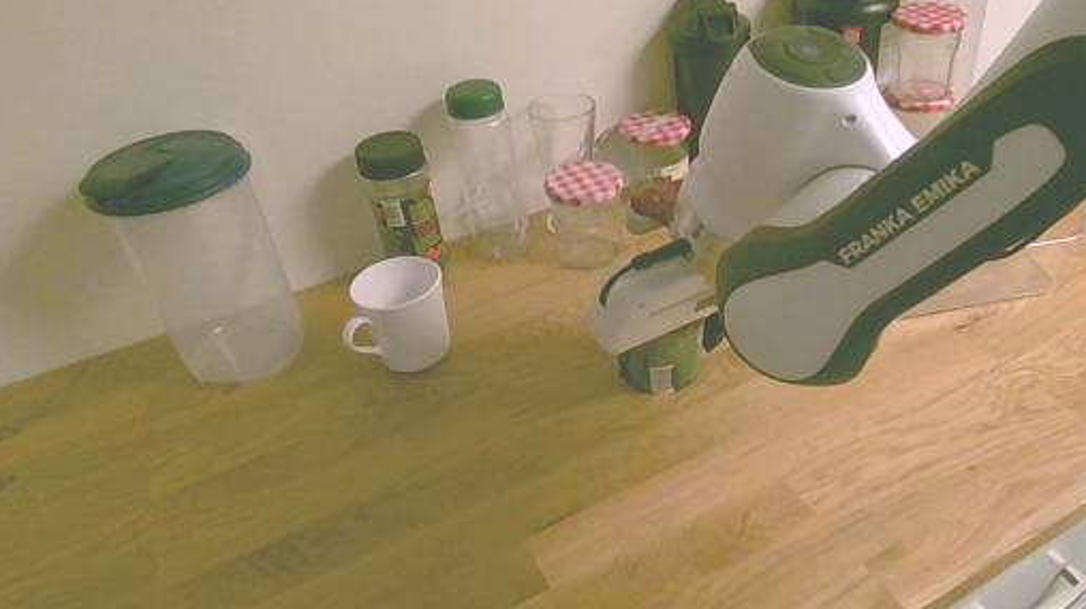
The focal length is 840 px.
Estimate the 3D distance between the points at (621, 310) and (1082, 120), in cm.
33.7
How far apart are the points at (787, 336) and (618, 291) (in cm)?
17.3
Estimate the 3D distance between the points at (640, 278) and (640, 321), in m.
0.038
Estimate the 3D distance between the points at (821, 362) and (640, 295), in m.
0.172
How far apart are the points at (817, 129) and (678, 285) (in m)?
0.164
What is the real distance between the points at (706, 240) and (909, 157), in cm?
21.0
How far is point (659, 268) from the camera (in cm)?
59.3
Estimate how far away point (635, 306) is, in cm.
58.8
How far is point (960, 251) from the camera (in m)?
0.375
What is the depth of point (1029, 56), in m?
0.337
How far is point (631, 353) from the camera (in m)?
0.692
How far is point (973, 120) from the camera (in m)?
0.348
